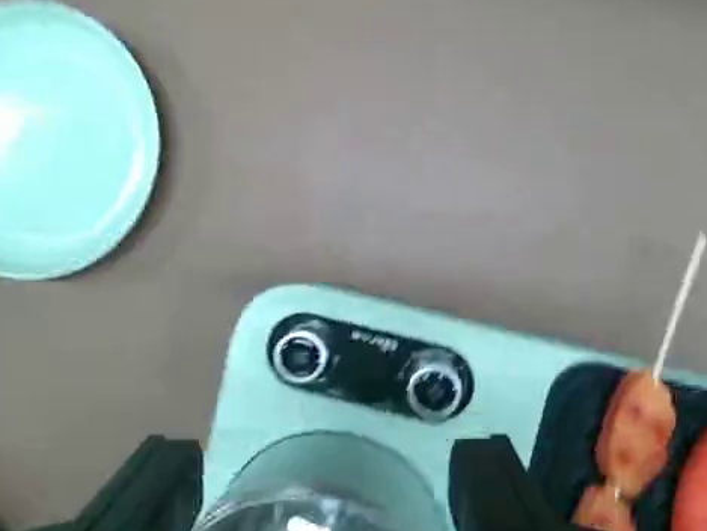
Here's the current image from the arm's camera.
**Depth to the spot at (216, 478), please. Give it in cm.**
38.7

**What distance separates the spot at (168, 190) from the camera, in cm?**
43.7

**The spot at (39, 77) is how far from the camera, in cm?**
43.9

